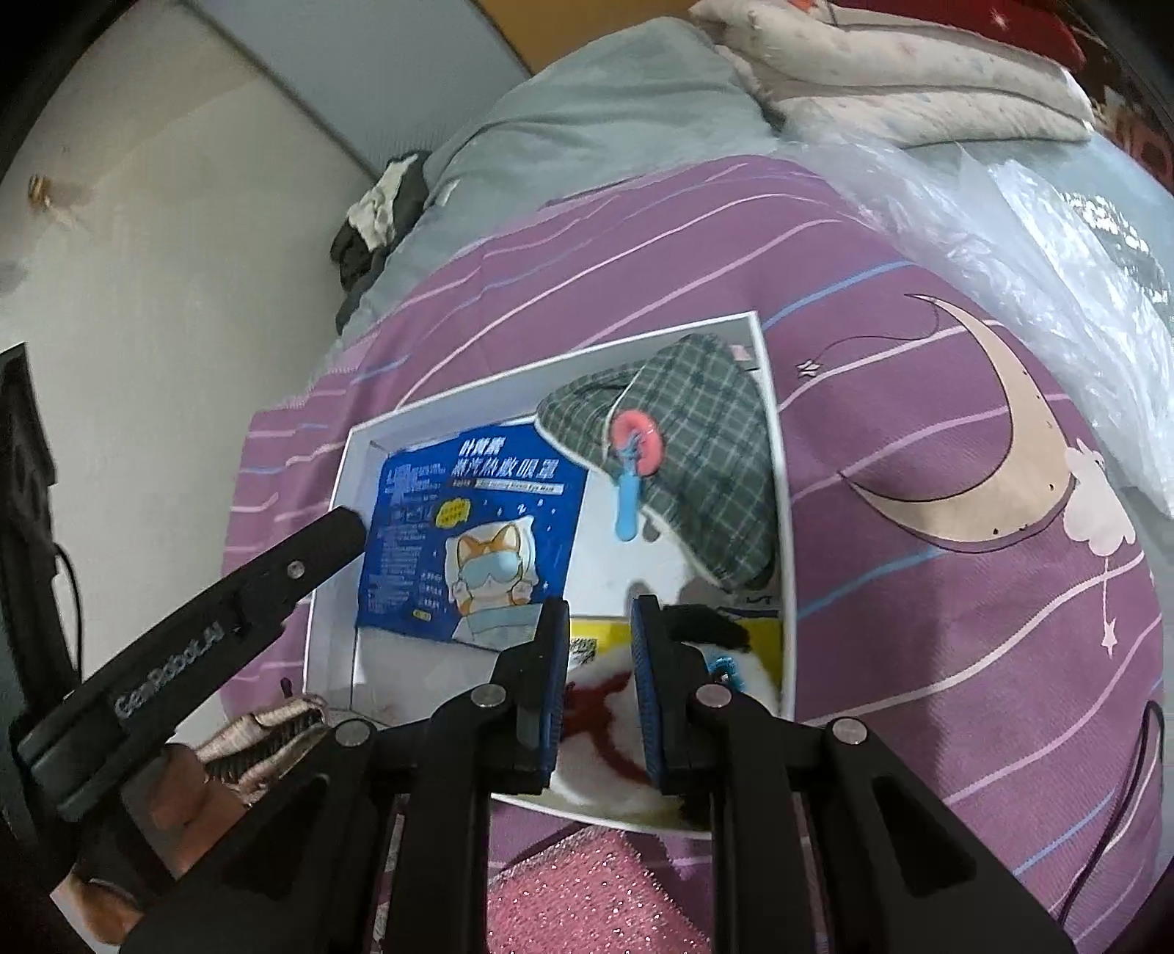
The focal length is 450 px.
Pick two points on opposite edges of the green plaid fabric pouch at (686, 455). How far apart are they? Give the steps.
Physical size ≈ 6.0 cm
Edges: (641, 507), (752, 380)
Size in pixels = √((752 − 641)² + (507 − 380)²) = 169 px
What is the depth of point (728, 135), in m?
0.364
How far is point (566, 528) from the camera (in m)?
0.211
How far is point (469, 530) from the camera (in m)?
0.229
